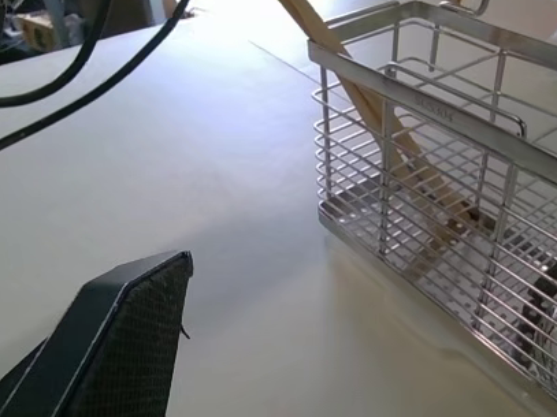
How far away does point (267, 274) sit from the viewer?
1.184ft

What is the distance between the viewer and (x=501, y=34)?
251mm

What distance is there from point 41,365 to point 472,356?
0.905 ft

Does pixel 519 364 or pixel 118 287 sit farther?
pixel 519 364

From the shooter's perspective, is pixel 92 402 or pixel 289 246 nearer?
pixel 92 402

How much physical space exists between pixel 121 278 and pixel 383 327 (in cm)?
25.7

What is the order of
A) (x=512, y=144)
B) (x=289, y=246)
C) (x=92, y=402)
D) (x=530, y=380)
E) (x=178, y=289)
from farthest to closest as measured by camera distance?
(x=289, y=246), (x=530, y=380), (x=512, y=144), (x=178, y=289), (x=92, y=402)

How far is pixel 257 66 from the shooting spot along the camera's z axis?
2.035ft

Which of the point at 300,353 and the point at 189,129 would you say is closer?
the point at 300,353

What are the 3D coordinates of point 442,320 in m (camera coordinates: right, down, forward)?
(0.098, 0.067, 0.316)

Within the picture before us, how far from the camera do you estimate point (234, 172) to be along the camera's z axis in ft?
1.502

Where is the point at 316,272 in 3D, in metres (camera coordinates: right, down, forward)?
(0.026, 0.043, 0.358)

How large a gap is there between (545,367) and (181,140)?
357 millimetres

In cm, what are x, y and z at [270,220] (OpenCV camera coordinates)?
(-0.6, 1.0, 40.5)

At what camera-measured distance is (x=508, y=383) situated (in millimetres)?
278

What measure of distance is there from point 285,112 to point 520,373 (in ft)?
1.097

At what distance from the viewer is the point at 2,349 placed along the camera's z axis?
0.330 m

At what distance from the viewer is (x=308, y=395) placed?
0.284m

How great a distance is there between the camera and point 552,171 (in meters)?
0.186

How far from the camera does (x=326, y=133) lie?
0.342 metres

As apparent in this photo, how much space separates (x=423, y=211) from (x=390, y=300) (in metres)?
0.059

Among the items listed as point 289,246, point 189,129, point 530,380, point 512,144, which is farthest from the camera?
point 189,129

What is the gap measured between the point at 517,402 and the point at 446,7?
8.20 inches
